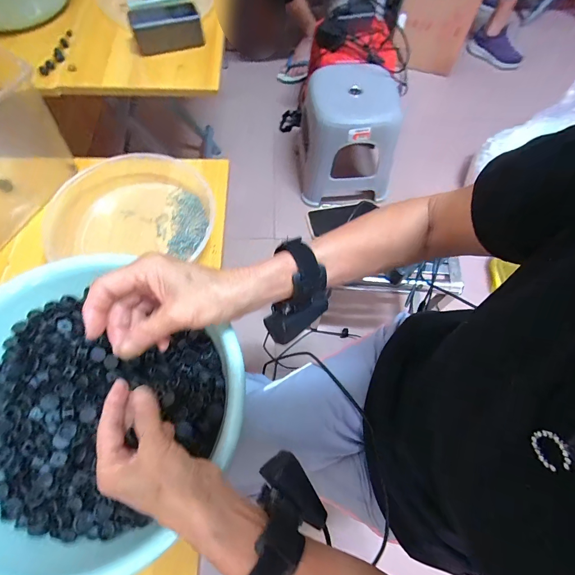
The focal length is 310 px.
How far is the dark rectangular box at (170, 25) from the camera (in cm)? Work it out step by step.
Edge pixels: (133, 34), (201, 21)
Actual size: about 13.4 cm
Size in the image = sqrt((201 - 133)^2 + (34 - 21)^2) = 69 px
Depth = focal length * actual size / size in the image = 310 * 13.4 / 69 = 60.2 cm
